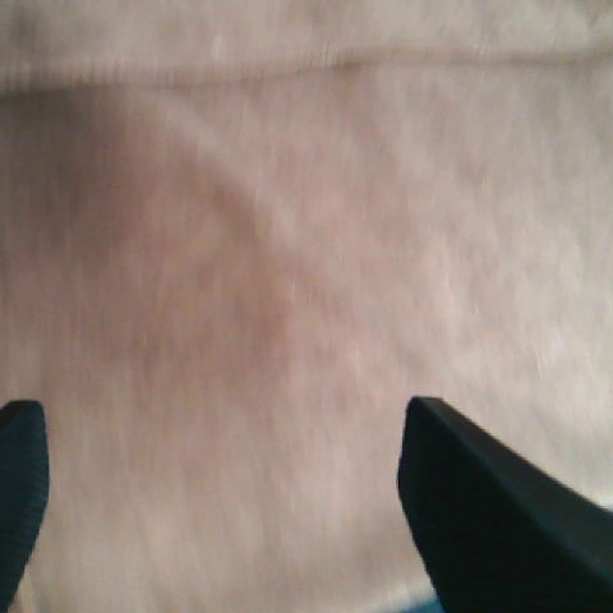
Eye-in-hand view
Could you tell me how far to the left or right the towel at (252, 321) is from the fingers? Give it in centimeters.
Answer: 1.1 cm to the right
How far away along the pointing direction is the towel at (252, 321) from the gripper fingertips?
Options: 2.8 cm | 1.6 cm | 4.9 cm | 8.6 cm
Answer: 8.6 cm
